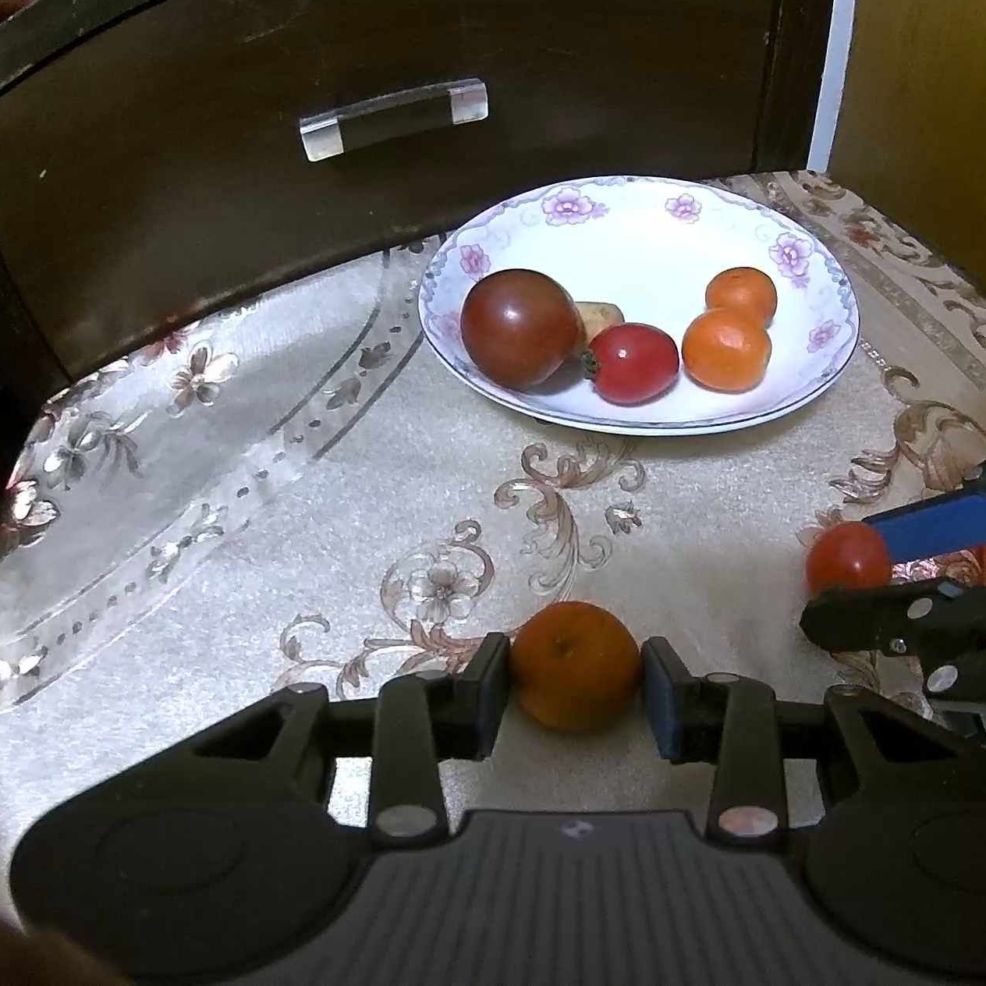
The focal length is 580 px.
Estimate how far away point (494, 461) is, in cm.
20.9
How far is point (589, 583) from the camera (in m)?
0.182
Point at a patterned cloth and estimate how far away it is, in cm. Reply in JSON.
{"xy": [269, 498], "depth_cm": 20.0}
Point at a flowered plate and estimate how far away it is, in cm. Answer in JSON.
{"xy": [642, 244], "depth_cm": 26.8}
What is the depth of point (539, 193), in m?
0.261
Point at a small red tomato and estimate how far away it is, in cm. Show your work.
Location: (629, 360)
Edge pixels: (613, 326), (652, 397)
Size in pixels = √((652 − 613)² + (397 − 326)²) = 81 px
Actual size ≈ 2.9 cm
Distance from the camera = focal length × actual size ÷ size in pixels = 580 × 2.9 ÷ 81 = 20.8 cm
